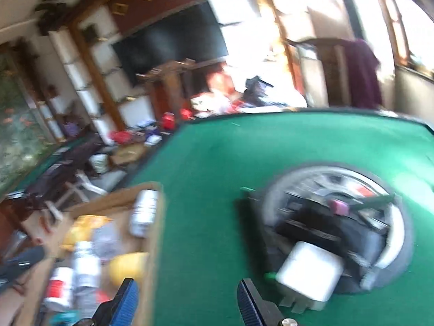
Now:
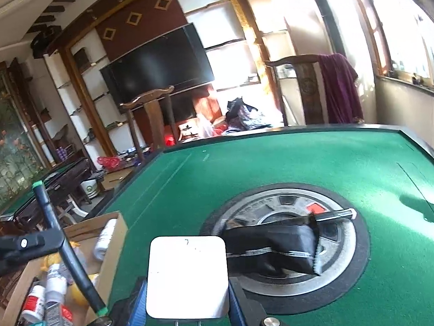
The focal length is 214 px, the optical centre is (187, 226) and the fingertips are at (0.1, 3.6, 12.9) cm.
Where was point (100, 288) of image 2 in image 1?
[146, 268]
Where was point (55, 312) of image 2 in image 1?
[89, 299]
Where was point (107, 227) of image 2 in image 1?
[139, 200]
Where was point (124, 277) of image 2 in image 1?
[172, 254]
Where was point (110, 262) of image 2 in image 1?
[156, 238]
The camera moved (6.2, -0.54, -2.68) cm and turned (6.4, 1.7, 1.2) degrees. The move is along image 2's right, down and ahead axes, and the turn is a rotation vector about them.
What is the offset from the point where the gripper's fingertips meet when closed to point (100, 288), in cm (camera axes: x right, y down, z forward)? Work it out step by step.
In image 1: (146, 268)
Lens distortion: too large to triangulate
Depth by eye ≈ 24.8 cm
Right of the camera ≈ -11.2 cm
Down from the camera ≈ 7.9 cm
From the fingertips = (right, down, depth) - fingertips = (-11.2, 7.9, 24.8) - (0.1, 3.6, 12.9) = (-11.3, 4.3, 11.9) cm
Would the fingertips close on that exact spot? no
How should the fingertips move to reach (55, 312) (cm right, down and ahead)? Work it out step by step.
In image 1: (89, 299)
Lens distortion: too large to triangulate
Depth by eye ≈ 22.3 cm
Right of the camera ≈ -17.3 cm
Down from the camera ≈ 11.2 cm
From the fingertips = (right, down, depth) - fingertips = (-17.3, 11.2, 22.3) - (0.1, 3.6, 12.9) = (-17.4, 7.6, 9.4) cm
Would the fingertips close on that exact spot? no
